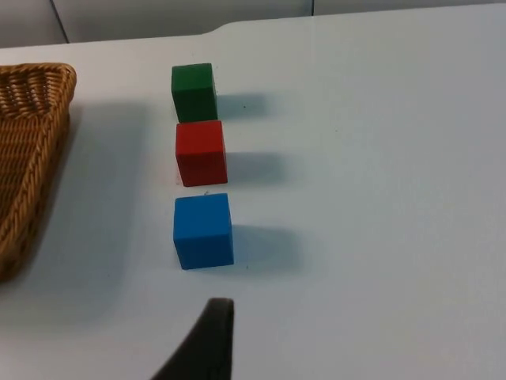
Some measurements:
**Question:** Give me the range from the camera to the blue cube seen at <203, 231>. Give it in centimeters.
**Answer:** Approx. 41 centimeters.

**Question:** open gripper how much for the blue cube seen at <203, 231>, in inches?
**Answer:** Approx. 2 inches.

